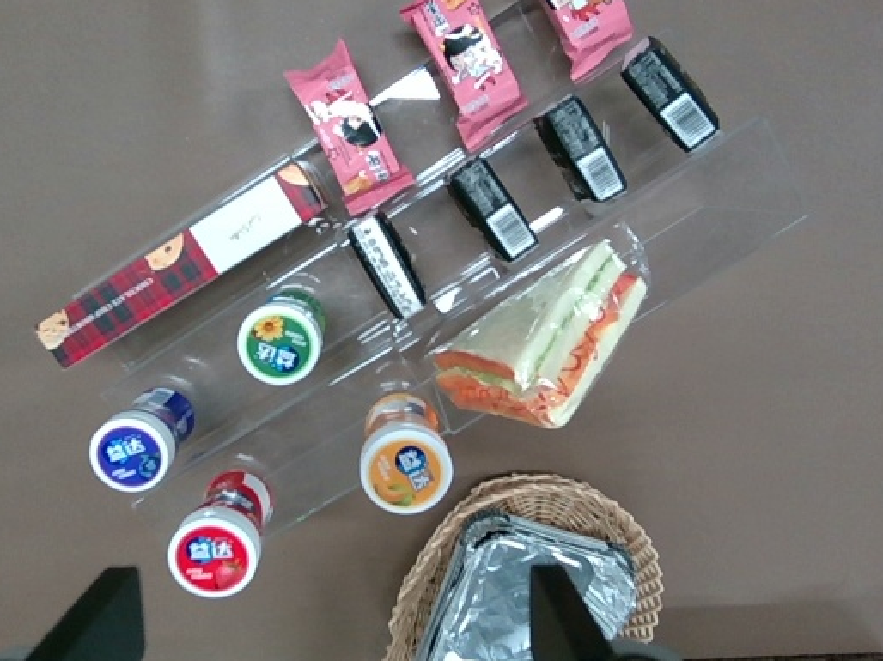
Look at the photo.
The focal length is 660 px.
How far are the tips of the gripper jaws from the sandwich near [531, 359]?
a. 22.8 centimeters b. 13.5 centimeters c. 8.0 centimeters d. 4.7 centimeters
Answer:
a
